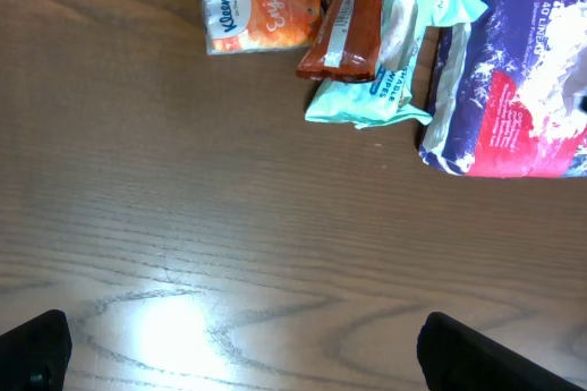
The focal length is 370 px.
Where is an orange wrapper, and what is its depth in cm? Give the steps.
Location: (253, 25)
Endpoints: (205, 26), (318, 26)
Apparent size = 318 − 205 = 113 px
Real size ≈ 7.1 cm
Depth = focal length × real size / apparent size = 370 × 7.1 / 113 = 23.2 cm
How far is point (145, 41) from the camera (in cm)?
24.5
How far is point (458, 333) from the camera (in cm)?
8.0
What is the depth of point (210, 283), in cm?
28.5
